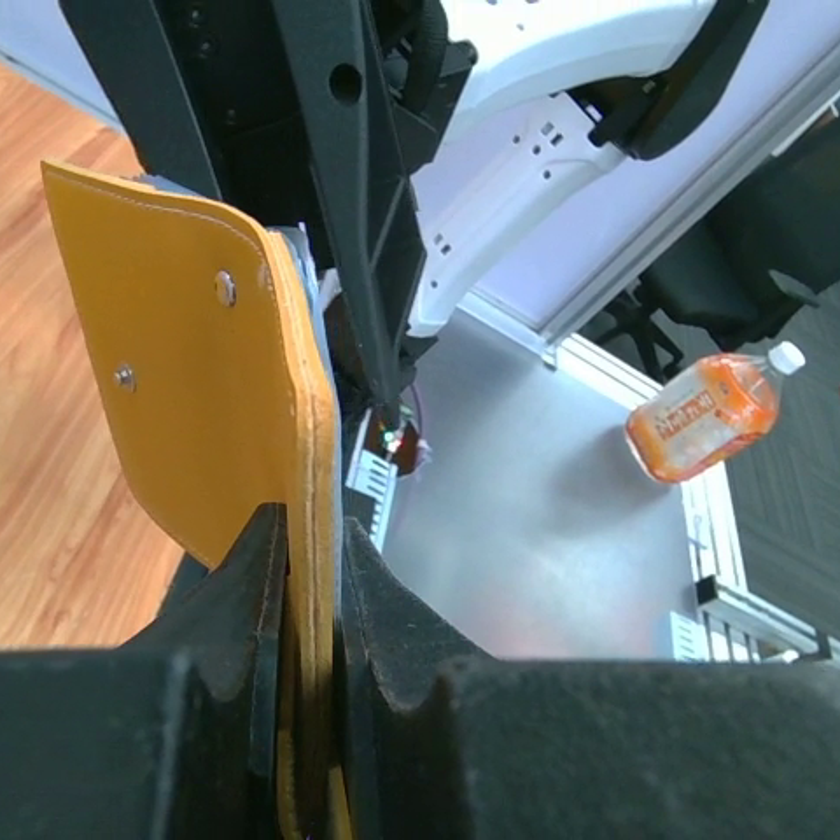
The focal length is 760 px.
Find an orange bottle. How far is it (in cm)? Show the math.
Pixel: (716, 410)
Edge pixels: (639, 459), (799, 352)
Size in pixels = √((799 - 639)² + (459 - 352)²) = 192 px
True size ≈ 20.0 cm
Depth = focal length · true size / size in pixels = 760 · 20.0 / 192 = 79.2 cm
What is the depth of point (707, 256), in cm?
238.5
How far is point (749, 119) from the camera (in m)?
0.73
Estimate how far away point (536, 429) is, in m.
0.85
